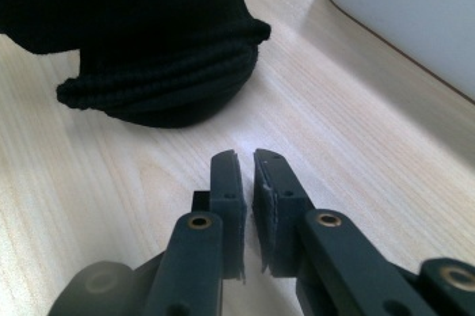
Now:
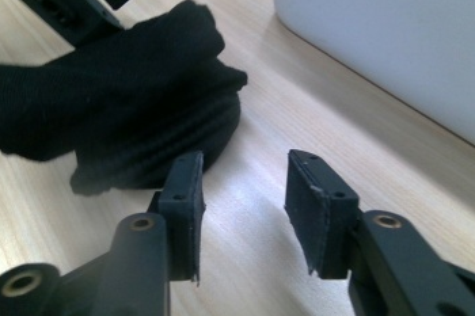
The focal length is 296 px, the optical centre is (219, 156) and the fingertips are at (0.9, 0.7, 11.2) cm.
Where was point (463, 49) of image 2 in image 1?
out of view
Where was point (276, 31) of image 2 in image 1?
[321, 7]
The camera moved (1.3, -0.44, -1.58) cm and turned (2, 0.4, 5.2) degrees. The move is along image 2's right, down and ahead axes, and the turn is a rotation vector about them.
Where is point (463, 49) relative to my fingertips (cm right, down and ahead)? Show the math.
Match in image 1: out of view, so can't triangulate
Depth by eye ≈ 10.9 cm
Right of the camera = (x - centre x) * depth / focal length = (463 - 219) * 10.9 / 296 = 9.0 cm
Down from the camera = (y - centre y) * depth / focal length = (49 - 156) * 10.9 / 296 = -3.9 cm
Offset = (right, down, depth) - fingertips = (9.0, -3.9, 10.9) - (0.9, 0.7, 11.2) = (8.1, -4.6, -0.3) cm
Between the fingers? no
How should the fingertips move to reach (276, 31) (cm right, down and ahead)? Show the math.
Match in image 1: (321, 7)
Lens distortion: small
Without the rotation = (321, 7) rotated by (-2, -0.4, -5.2) degrees = (304, 12)
Parallax in x = 304 - 276 = 28 px
Pixels from centre = 304 - 219 = 85 px
Depth = (focal length * move right - pixels from centre * move ahead) / parallax = (296 * 1.3 - 85 * (-1.58)) / 28 = (384.8 - (-134.3)) / 28 = 519.1 / 28 = 18.5 cm
Right of the camera = (x - centre x) * depth / focal length = (276 - 219) * 18.5 / 296 = 3.6 cm
Down from the camera = (y - centre y) * depth / focal length = (31 - 156) * 18.5 / 296 = -7.8 cm
Offset = (right, down, depth) - fingertips = (3.6, -7.8, 18.5) - (0.9, 0.7, 11.2) = (2.7, -8.5, 7.3) cm
Between the fingers? no
